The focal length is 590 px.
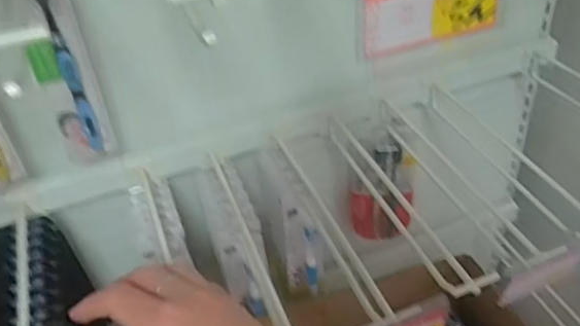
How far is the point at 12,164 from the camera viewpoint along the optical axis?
0.55 metres

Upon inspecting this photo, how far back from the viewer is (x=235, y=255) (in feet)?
1.88

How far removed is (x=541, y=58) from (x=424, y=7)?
1.711 ft

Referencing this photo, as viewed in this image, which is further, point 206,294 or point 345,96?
point 345,96

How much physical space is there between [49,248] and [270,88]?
0.848 feet

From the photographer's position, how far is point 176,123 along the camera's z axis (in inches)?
24.24

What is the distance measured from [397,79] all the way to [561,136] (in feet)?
1.00

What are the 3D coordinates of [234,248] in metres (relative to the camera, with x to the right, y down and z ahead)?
(-0.052, 0.080, 0.570)

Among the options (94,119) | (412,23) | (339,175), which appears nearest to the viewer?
(412,23)

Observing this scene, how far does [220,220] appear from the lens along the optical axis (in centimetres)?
58.3

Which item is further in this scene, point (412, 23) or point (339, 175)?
point (339, 175)

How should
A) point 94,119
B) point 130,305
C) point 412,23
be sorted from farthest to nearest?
point 94,119
point 130,305
point 412,23

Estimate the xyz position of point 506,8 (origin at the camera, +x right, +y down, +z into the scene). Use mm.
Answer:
(278, -199, 730)

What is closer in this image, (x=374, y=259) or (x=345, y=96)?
(x=345, y=96)

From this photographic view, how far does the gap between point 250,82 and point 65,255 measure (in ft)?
0.81

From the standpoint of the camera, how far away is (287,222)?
617 mm

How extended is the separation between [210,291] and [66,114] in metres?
0.26

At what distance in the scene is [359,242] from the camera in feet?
2.64

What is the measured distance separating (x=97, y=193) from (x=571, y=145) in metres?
0.63

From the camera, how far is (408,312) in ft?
1.40

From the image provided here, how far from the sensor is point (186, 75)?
0.60m

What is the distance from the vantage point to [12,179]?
55.6 cm

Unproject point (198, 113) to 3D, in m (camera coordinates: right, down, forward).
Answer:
(-0.094, -0.051, 0.621)
